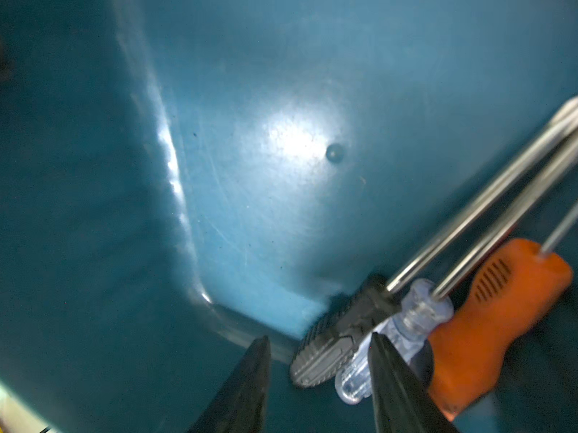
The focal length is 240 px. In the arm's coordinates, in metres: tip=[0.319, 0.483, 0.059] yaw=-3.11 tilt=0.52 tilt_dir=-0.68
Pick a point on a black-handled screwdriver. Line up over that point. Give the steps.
Black-handled screwdriver: at (334, 337)
Going straight down, the gripper lands at: (331, 331)
Gap right in the image: about 0.002 m
Gap up in the image: about -0.002 m
Image right, in the arm's axes = (cos(yaw), sin(yaw)) = (cos(-3.11), sin(-3.11)) = (-1.000, -0.032)
Image up, in the arm's axes = (-sin(yaw), cos(yaw)) = (0.032, -1.000)
Move = gap right * image right + gap up * image up = 0.002 * (-1.000, -0.032) + (-0.002) * (0.032, -1.000) = (-0.002, 0.002) m
New position = tip + move = (0.319, 0.483) + (-0.002, 0.002) = (0.317, 0.485) m
Length of the move = sqrt((-0.002)^2 + 0.002^2) = 0.003 m
Lined up before moving (within 0.02 m)? 0.003 < 0.02, so yes
